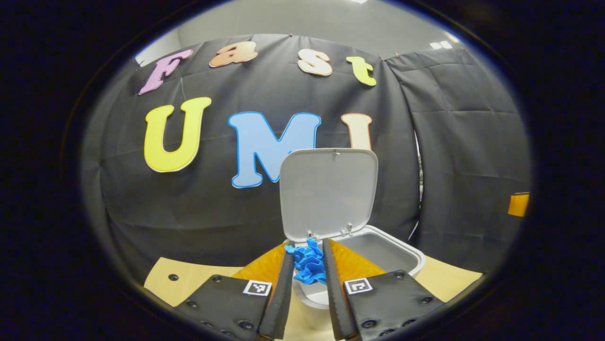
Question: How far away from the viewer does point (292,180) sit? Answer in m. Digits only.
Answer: 0.264

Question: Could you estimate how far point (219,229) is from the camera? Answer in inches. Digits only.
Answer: 20.5

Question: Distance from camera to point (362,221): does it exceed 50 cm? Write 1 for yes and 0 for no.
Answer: 0

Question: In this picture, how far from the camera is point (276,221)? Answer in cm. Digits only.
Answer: 60.6

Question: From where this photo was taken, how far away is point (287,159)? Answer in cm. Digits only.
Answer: 25.6

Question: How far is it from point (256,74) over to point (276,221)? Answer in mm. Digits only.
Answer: 759

